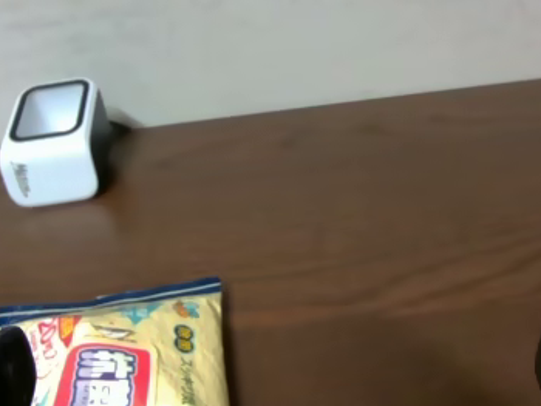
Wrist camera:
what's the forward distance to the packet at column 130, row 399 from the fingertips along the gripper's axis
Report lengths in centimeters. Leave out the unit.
9.9
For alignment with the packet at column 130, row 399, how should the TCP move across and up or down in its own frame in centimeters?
left by 6.8, down by 11.7
